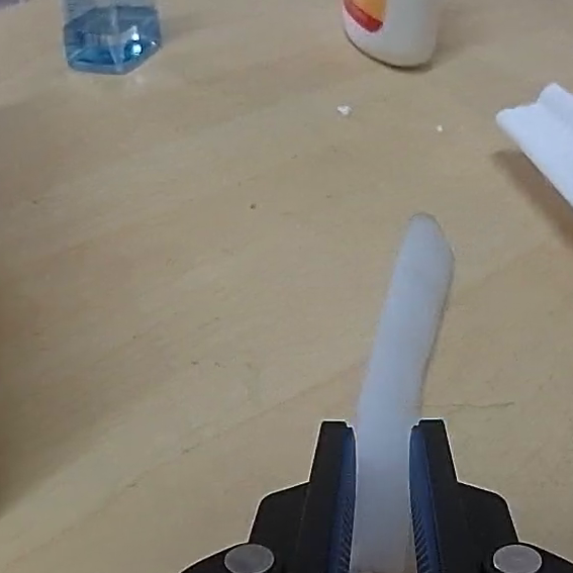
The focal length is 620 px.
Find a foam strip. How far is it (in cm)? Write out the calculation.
Pixel: (401, 345)
Opposite edges: (357, 402), (421, 412)
Apparent size = sqrt((421 - 357)^2 + (412 - 402)^2) = 65 px
Physical size: about 1.6 cm
Distance from the camera = focal length * physical size / apparent size = 620 * 1.6 / 65 = 15.3 cm
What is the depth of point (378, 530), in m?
0.122
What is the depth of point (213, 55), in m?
0.285
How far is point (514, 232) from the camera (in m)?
0.212
